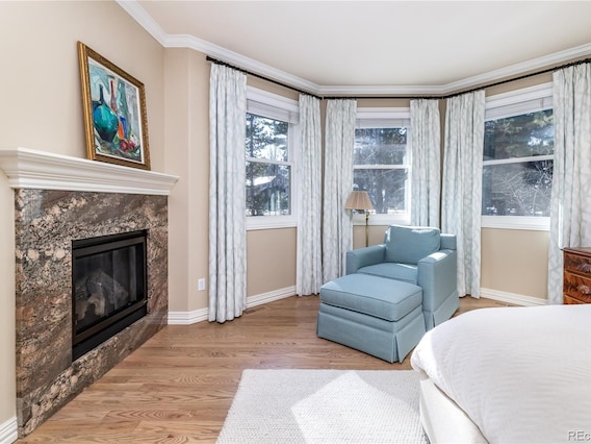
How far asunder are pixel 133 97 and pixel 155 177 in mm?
631

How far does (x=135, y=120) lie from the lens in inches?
94.8

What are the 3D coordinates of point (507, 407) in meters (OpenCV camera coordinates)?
(0.53, 0.47, 0.75)

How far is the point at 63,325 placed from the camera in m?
1.72

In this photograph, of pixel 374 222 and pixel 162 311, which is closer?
pixel 162 311

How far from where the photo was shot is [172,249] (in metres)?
2.83

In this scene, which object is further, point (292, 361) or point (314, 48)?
point (314, 48)

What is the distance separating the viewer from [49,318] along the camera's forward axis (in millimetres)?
1626

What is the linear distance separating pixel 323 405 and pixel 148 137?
2388 mm

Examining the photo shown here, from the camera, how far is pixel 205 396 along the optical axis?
5.81 feet

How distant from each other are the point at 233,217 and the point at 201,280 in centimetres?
68

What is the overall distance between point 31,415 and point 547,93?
470 cm

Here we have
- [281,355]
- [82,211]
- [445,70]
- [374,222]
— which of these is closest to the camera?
[82,211]

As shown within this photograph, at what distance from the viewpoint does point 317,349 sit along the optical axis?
2323 millimetres

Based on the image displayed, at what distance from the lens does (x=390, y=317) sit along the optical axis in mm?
2108

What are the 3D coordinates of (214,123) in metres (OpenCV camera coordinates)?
(-0.76, -0.92, 2.87)

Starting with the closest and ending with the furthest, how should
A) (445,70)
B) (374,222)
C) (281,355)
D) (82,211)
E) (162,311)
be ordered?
(82,211) → (281,355) → (162,311) → (445,70) → (374,222)

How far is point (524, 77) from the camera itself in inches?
124

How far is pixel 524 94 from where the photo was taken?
316 centimetres

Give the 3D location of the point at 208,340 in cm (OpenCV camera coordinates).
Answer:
(-71, 97, 252)

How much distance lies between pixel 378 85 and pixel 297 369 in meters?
3.29

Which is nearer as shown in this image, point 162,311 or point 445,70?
point 162,311

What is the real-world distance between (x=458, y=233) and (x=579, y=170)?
122cm
